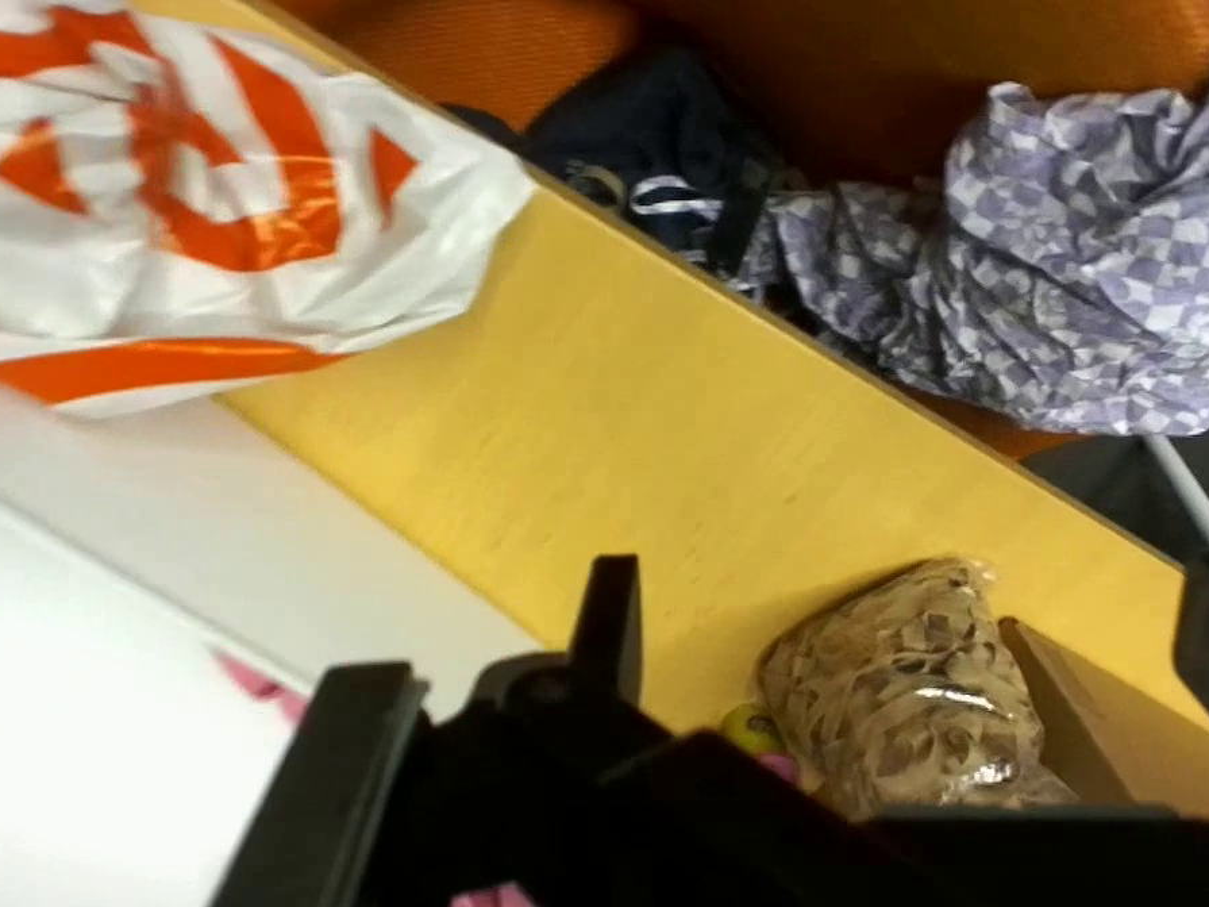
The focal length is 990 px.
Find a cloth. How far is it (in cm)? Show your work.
Location: (1071, 292)
Edge pixels: (1021, 85), (1147, 431)
Size in pixels = sqrt((1147 - 1021)**2 + (431 - 85)**2) = 368 px
Physical size ~ 21.2 cm
Depth = focal length * physical size / size in pixels = 990 * 21.2 / 368 = 57.0 cm
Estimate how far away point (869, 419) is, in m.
0.604
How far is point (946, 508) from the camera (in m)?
0.658
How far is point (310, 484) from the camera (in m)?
0.522
